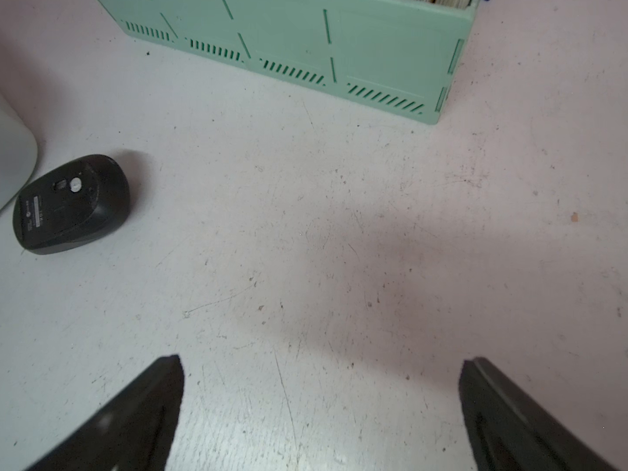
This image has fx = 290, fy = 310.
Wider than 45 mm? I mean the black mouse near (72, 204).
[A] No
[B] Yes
[B]

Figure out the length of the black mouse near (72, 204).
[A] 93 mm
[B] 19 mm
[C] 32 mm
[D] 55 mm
[A]

